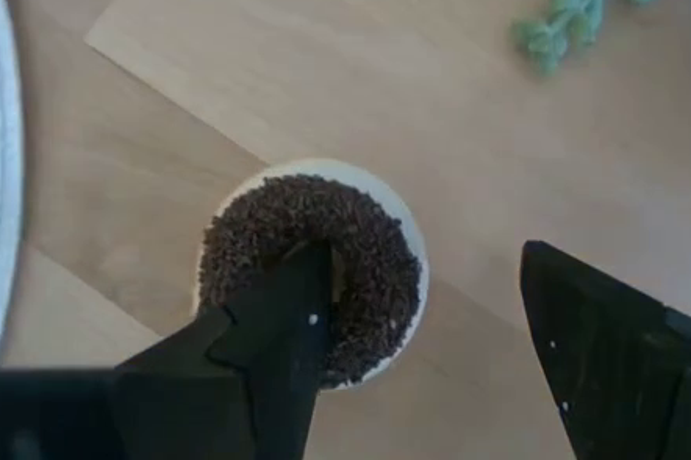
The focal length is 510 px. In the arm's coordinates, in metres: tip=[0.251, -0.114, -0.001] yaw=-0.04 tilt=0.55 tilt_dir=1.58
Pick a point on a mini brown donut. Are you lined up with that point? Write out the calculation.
Mini brown donut: pixel (383, 269)
Where the gripper would land: (433, 267)
Offset right in the image ≈ -0.011 m
Offset up in the image ≈ -0.001 m
Image right, in the arm's axes = (cos(yaw), sin(yaw)) = (cos(-0.04), sin(-0.04)) = (0.999, -0.040)
Image up, in the arm's axes = (-sin(yaw), cos(yaw)) = (0.040, 0.999)
Move = offset right × image right + offset up × image up = -0.011 × (0.999, -0.040) + (-0.001) × (0.040, 0.999) = (-0.011, -0.001) m
Target = tip + move = (0.251, -0.114) + (-0.011, -0.001) = (0.240, -0.115) m
Length of the move = √((-0.011)² + (-0.001)²) = 0.011 m
Lined up (within 0.02 m)? 0.011 < 0.02, so yes
